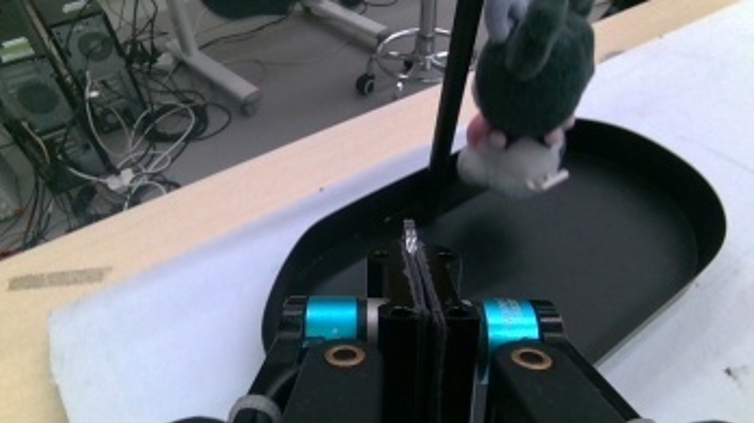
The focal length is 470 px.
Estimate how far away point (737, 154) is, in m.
0.360
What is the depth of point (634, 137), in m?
0.332
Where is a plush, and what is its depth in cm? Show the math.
Location: (536, 61)
Edge pixels: (473, 85), (578, 103)
Apparent size = sqrt((578 - 473)^2 + (103 - 85)^2) = 107 px
Actual size ≈ 5.1 cm
Depth = focal length * actual size / apparent size = 470 * 5.1 / 107 = 22.4 cm
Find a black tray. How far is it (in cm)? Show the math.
Location: (599, 247)
Edge pixels: (312, 226), (718, 248)
Apparent size = sqrt((718 - 312)^2 + (248 - 226)^2) = 407 px
Actual size ≈ 24.1 cm
Depth = focal length * actual size / apparent size = 470 * 24.1 / 407 = 27.8 cm
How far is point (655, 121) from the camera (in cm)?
38.8
